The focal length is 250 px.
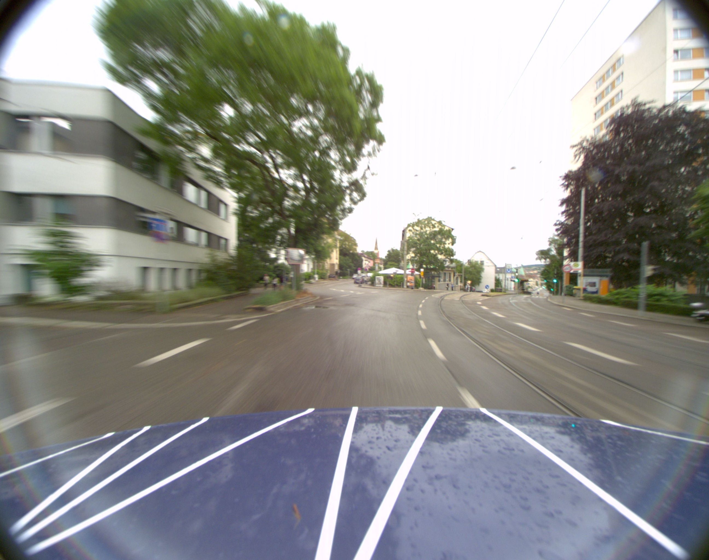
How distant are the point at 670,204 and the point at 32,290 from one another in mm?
45909

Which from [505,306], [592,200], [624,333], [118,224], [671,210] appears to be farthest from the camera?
[592,200]

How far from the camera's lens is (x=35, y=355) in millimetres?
4869

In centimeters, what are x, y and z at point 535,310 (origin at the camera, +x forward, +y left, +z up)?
(1399, -1008, -158)

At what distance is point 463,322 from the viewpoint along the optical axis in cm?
940

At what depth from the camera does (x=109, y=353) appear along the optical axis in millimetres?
5214

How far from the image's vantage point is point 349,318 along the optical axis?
32.7ft

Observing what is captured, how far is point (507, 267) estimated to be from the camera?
130 ft

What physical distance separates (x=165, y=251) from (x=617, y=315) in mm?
26265

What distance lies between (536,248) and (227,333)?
299ft

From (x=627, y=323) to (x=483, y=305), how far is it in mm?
5980

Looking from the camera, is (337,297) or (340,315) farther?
(337,297)

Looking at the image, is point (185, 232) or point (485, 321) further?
point (185, 232)

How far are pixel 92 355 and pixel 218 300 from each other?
340 inches

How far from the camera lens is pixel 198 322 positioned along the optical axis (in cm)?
846

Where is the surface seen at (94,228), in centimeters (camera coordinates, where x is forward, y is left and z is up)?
(1121, 1176, 244)

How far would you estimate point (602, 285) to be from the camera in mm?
22243

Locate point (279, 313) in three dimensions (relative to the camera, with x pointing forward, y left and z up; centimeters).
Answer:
(1081, 332, -132)

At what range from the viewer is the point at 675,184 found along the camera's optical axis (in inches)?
890

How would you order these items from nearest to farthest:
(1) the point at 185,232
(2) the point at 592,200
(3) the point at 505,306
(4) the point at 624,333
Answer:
(4) the point at 624,333
(3) the point at 505,306
(1) the point at 185,232
(2) the point at 592,200

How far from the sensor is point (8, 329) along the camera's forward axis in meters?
6.50

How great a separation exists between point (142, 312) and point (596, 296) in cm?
2828

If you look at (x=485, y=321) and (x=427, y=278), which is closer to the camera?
(x=485, y=321)
